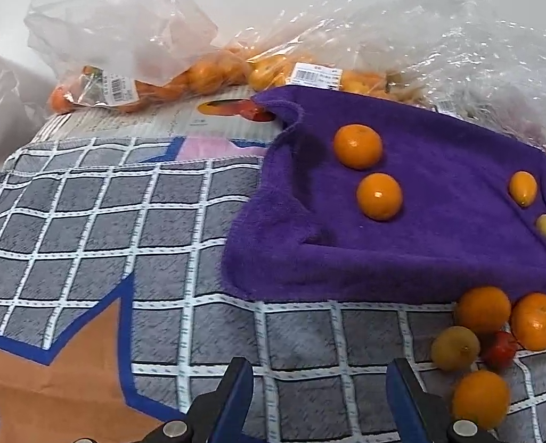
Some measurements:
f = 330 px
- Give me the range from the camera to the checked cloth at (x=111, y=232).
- Estimated at 8.1 inches.
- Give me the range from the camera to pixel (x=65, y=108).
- Estimated at 12.7 inches.
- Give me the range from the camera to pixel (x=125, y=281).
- Estimated at 7.1 inches.
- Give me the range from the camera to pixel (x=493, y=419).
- Estimated at 4.5 inches.
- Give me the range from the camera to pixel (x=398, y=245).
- Estimated at 8.3 inches.
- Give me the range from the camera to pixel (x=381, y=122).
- Estimated at 12.0 inches.
